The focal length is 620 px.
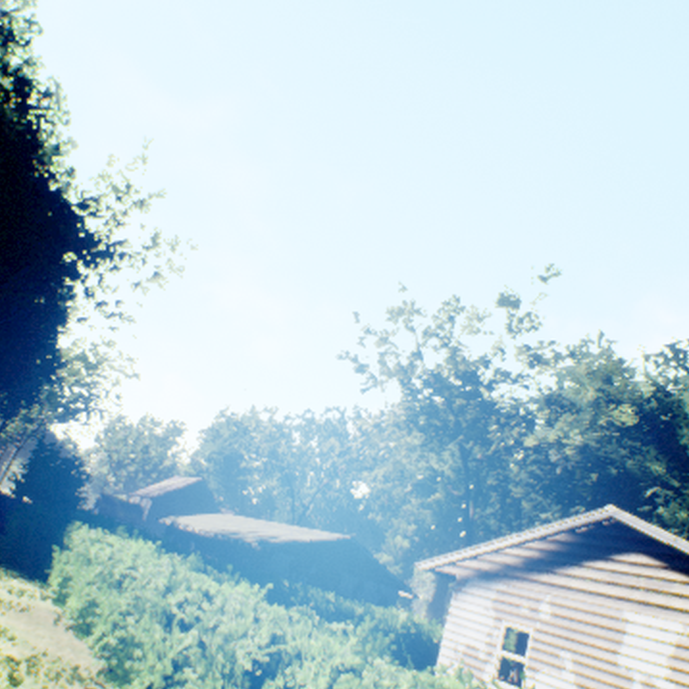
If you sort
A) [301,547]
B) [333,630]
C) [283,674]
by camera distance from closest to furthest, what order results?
[283,674], [333,630], [301,547]

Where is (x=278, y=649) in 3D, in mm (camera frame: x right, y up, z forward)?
(-835, -3835, 7338)

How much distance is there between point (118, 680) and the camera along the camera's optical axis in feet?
35.2

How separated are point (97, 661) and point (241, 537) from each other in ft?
87.1

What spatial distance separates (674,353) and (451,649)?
66.8 meters

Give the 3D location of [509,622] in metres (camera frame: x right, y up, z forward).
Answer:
(4.37, -7.49, 16.03)

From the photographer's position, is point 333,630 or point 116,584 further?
point 116,584

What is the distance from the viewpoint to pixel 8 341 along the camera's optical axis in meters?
52.7

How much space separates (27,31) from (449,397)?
35003mm

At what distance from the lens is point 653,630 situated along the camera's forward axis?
1311 cm

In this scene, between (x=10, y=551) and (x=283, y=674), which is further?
(x=10, y=551)

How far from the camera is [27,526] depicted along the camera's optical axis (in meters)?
21.6

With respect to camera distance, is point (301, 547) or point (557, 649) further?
point (301, 547)

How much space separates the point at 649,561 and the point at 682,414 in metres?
59.4

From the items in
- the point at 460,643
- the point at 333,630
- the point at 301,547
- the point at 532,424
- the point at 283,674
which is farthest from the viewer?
the point at 532,424

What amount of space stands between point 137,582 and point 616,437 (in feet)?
224

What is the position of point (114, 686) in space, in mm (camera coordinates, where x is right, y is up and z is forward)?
(-4107, -6126, 10298)

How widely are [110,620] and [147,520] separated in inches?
2633

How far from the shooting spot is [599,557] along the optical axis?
14.9 metres

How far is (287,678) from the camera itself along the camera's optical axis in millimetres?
6772

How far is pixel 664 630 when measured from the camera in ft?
42.4

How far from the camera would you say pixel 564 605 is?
15016mm

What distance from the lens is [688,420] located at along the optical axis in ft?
215
